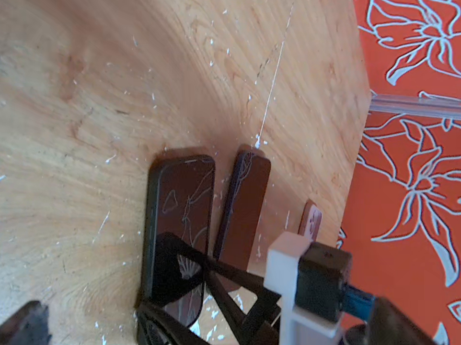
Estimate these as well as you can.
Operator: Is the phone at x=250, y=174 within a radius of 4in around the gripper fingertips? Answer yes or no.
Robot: no
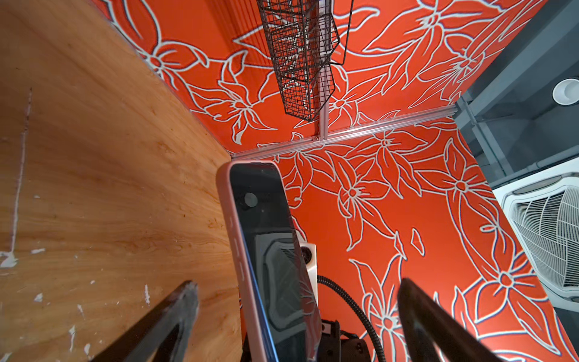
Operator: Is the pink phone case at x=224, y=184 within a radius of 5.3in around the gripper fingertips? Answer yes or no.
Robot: yes
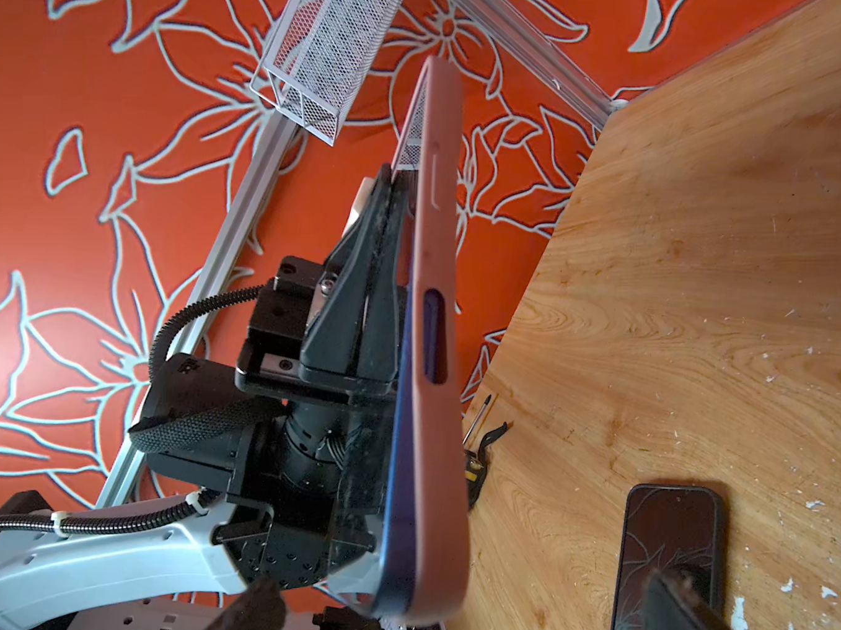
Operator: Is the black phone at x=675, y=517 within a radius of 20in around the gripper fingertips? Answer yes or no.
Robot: yes
